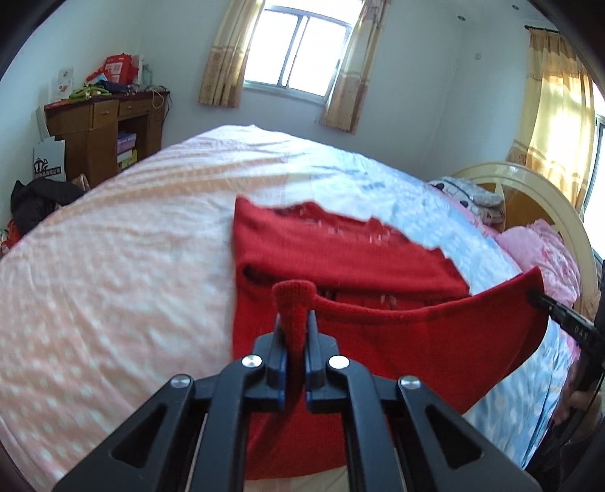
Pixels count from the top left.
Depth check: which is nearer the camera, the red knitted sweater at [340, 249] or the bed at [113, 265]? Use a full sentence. Comparing how far the red knitted sweater at [340, 249] and the bed at [113, 265] are from the camera, the nearer is the bed.
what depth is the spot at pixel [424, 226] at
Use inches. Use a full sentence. Measured from the camera, the spot at pixel [424, 226] is 22.6 inches away.
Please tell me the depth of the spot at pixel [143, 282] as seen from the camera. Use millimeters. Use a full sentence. The spot at pixel [143, 282] sits 178 millimeters from the camera.
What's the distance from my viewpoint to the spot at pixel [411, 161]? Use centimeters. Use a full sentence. The camera sees the spot at pixel [411, 161] at a depth of 198.6 centimeters.
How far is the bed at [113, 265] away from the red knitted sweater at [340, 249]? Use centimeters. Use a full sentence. The estimated distance from the red knitted sweater at [340, 249] to the bed at [113, 265] is 26.7 centimeters.
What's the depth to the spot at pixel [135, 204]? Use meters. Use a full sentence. Looking through the camera, the spot at pixel [135, 204] is about 0.258 meters away.
